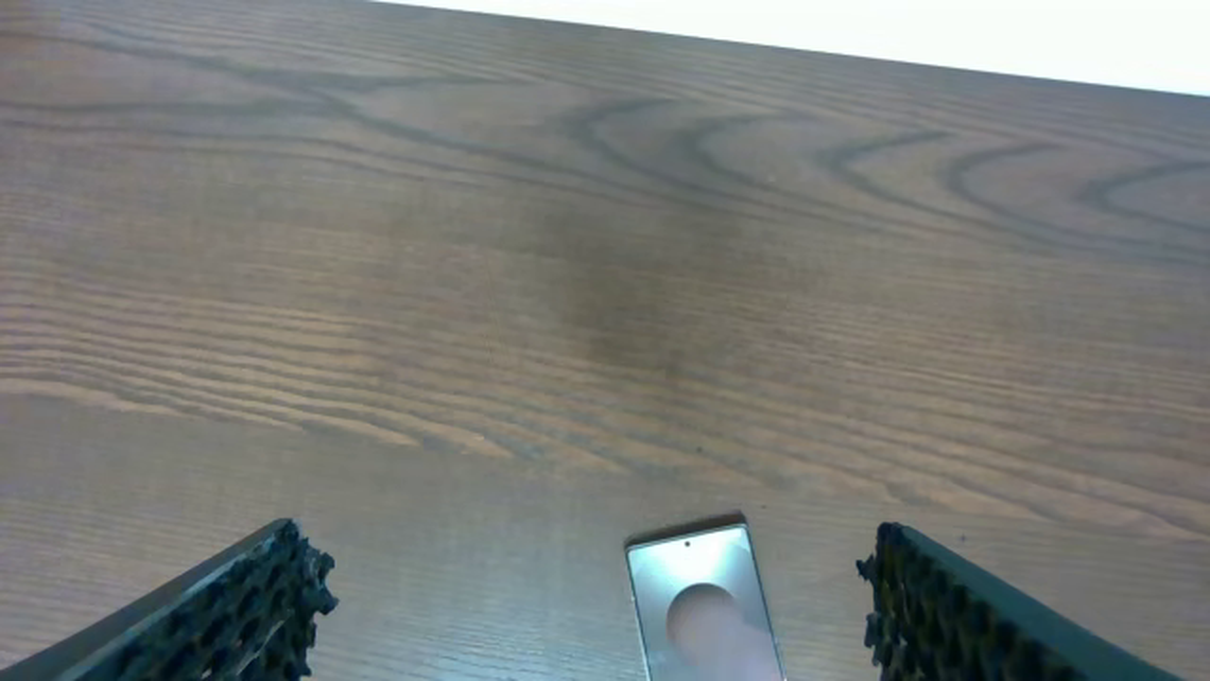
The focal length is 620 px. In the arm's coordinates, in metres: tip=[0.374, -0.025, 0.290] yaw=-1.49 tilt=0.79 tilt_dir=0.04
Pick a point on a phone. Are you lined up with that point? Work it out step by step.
Phone: at (694, 577)
Going straight down, the gripper lands at: (586, 554)
Error right in the image ≈ 0.064 m
Error up in the image ≈ -0.013 m
Image right, in the arm's axes = (cos(yaw), sin(yaw)) = (cos(-1.49), sin(-1.49)) = (0.081, -0.997)
Image up, in the arm's axes = (-sin(yaw), cos(yaw)) = (0.997, 0.081)
Move = error right * image right + error up * image up = 0.064 * (0.081, -0.997) + (-0.013) * (0.997, 0.081) = (-0.008, -0.065) m
Target = tip + move = (0.374, -0.025) + (-0.008, -0.065) = (0.366, -0.090) m
Distance to move = sqrt((-0.008)^2 + (-0.065)^2) = 0.065 m
Lined up (within 0.02 m)? 0.065 >= 0.02, so no
